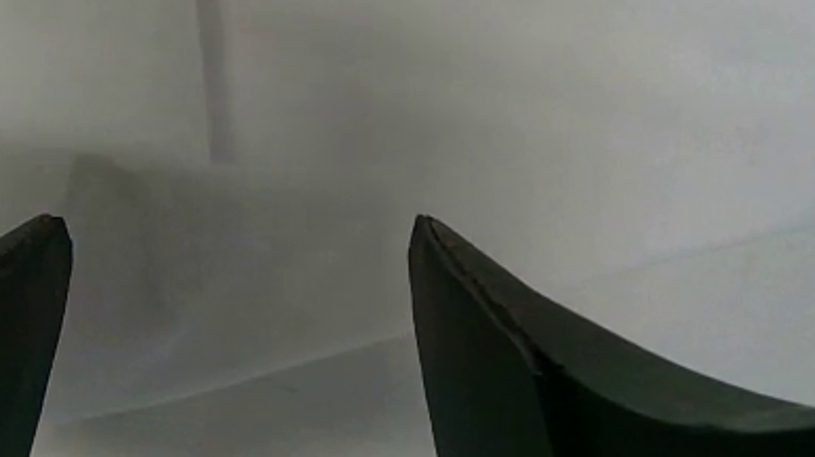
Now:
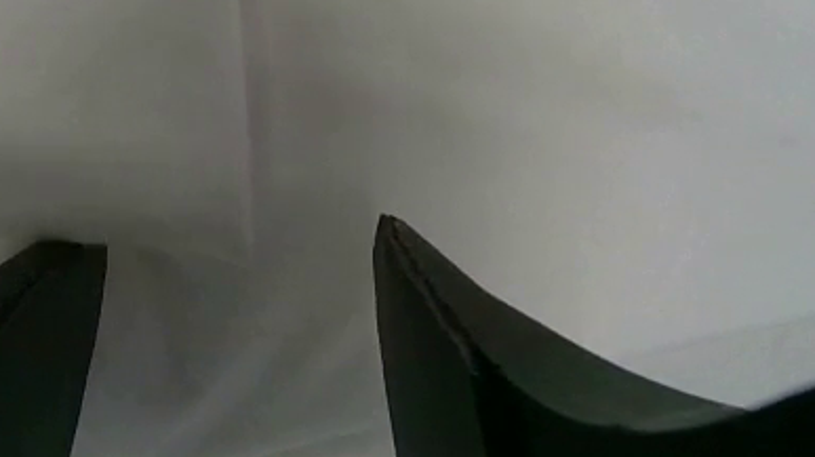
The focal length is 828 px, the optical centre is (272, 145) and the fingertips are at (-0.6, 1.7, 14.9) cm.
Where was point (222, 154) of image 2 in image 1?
[180, 77]
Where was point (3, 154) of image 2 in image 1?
out of view
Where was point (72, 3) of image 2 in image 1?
out of view
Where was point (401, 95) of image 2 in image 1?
[351, 18]
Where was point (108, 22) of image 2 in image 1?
out of view
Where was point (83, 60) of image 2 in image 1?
out of view
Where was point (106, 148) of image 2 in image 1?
[68, 72]
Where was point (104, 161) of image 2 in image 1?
[67, 84]
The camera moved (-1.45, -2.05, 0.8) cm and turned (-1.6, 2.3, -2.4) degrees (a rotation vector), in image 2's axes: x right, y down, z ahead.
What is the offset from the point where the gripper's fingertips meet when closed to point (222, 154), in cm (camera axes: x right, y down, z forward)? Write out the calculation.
Same point in image 1: (180, 77)
Lens distortion: small
With the camera's turn undone = (180, 77) rotated by (1.6, -2.3, 2.4) degrees = (149, 49)
Parallax in y = 49 - 154 = -105 px
Pixels from centre = 49 - 145 = -96 px
Depth = (focal length × move down - pixels from centre × move ahead) / parallax = (828 × (-2.05) - (-96) × 0.8) / (-105) = (-1697.4 - (-76.8)) / (-105) = -1620.6 / (-105) = 15.4 cm
Right of the camera = (x - centre x) × depth / focal length = (222 - 272) × 15.4 / 828 = -0.9 cm
Down from the camera = (y - centre y) × depth / focal length = (154 - 145) × 15.4 / 828 = 0.2 cm
Offset = (right, down, depth) - fingertips = (-0.9, 0.2, 15.4) - (-0.6, 1.7, 14.9) = (-0.3, -1.5, 0.5) cm
Between the fingers? maybe
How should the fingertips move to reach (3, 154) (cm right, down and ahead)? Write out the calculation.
Same point in image 1: out of view, so can't triangulate
Depth ≈ 13.2 cm
Right of the camera = (x - centre x) × depth / focal length = (3 - 272) × 13.2 / 828 = -4.3 cm
Down from the camera = (y - centre y) × depth / focal length = (154 - 145) × 13.2 / 828 = 0.1 cm
Offset = (right, down, depth) - fingertips = (-4.3, 0.1, 13.2) - (-0.6, 1.7, 14.9) = (-3.7, -1.6, -1.7) cm
Between the fingers? no
